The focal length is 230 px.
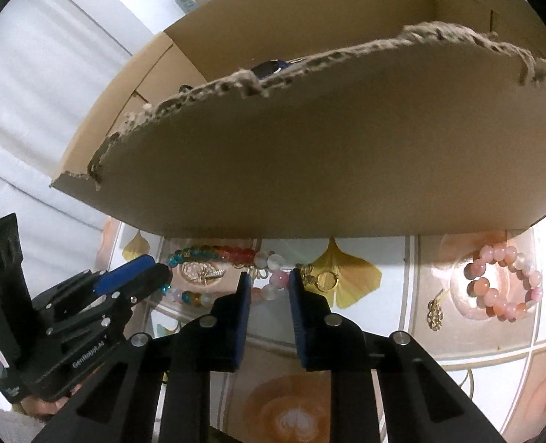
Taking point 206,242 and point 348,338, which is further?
point 206,242

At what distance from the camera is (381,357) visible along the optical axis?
0.208 ft

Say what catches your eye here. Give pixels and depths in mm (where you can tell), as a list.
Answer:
- gold pendant (202, 272): 164 mm
- small gold charm (435, 313): 92 mm
- box wall (326, 156)
- pink bead bracelet (502, 283)
- gold ring (324, 278)

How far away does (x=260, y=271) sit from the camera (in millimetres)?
145

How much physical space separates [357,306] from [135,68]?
278 millimetres

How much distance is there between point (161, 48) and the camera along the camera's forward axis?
185 millimetres

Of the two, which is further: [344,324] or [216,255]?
[216,255]

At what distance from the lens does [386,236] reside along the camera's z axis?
119 millimetres

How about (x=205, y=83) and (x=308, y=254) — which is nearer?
(x=308, y=254)

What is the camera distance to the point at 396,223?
0.100 meters

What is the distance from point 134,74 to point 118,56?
1506 mm

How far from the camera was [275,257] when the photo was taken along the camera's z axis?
145mm

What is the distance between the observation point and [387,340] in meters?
0.070

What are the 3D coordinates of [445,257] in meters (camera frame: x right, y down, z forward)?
(0.098, 0.020, 0.101)

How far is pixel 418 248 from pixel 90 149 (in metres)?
0.241

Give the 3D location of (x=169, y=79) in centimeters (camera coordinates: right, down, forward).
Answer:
(-11.8, -16.4, 20.5)

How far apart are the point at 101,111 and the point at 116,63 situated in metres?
1.495

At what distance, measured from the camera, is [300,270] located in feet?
0.443
